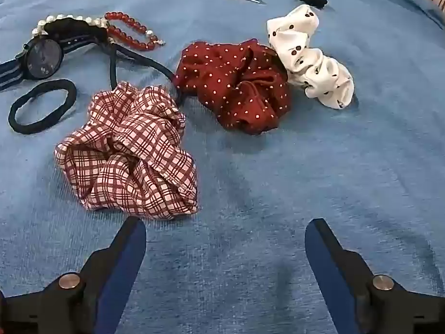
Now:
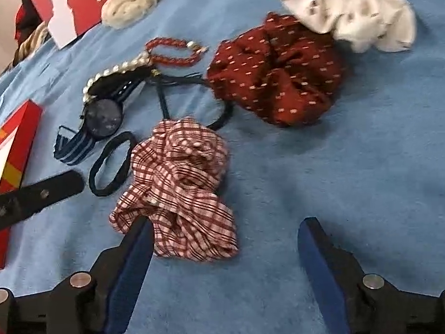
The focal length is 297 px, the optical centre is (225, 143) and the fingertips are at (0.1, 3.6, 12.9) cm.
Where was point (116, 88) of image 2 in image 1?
[69, 37]
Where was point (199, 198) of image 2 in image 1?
[177, 152]
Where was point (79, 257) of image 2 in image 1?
out of view
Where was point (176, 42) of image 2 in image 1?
[137, 25]
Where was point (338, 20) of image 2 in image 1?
[308, 67]
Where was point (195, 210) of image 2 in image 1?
[171, 162]
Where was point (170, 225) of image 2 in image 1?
[129, 172]
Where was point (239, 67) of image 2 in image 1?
[217, 66]
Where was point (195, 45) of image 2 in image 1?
[153, 36]
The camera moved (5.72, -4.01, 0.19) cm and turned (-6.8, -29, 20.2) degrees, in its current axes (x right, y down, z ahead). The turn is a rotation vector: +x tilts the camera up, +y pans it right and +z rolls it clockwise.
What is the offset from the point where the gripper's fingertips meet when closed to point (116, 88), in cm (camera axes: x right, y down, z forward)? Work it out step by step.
Same point in image 1: (69, 37)
Lens distortion: too large to triangulate
Depth: about 25.8 cm
Right of the camera: about -10.0 cm
Down from the camera: about -5.1 cm
Offset = (right, down, depth) - fingertips = (-10.0, -5.1, 25.8) - (0.1, 3.6, 12.9) = (-10.1, -8.7, 12.9) cm
Is that point where the fingertips would close? no
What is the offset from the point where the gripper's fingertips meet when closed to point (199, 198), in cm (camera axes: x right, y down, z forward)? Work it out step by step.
Same point in image 1: (177, 152)
Lens distortion: small
Without the rotation = (177, 152) rotated by (6.8, 29, -20.2) degrees = (329, 105)
Disparity in x = 329 - 199 = 130 px
Pixels from centre = 329 - 225 = 104 px
Depth = (focal length * move right - pixels from centre * move ahead) / disparity = (297 * 5.72 - 104 * 0.19) / 130 = (1698.84 - 19.76) / 130 = 1679.08 / 130 = 12.9 cm
Right of the camera = (x - centre x) * depth / focal length = (199 - 225) * 12.9 / 297 = -1.1 cm
Down from the camera = (y - centre y) * depth / focal length = (198 - 143) * 12.9 / 297 = 2.4 cm
Offset = (right, down, depth) - fingertips = (-1.1, 2.4, 12.9) - (0.1, 3.6, 12.9) = (-1.2, -1.2, 0.0) cm
Is that point where the fingertips would close? maybe
